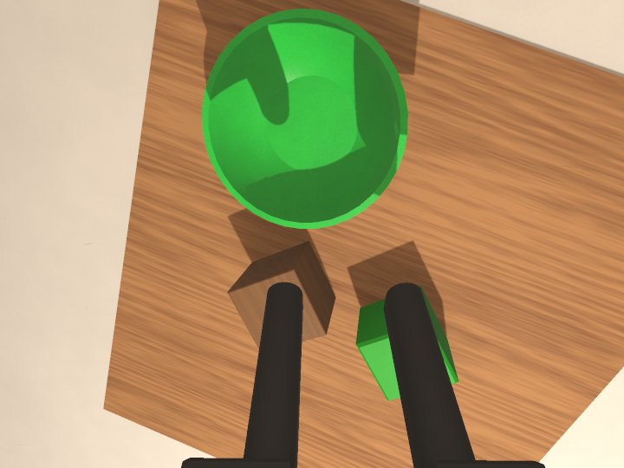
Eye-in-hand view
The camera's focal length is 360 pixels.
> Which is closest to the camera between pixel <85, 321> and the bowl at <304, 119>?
The bowl at <304, 119>
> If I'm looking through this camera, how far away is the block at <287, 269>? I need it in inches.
6.7 inches
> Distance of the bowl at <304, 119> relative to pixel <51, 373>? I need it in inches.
11.2 inches
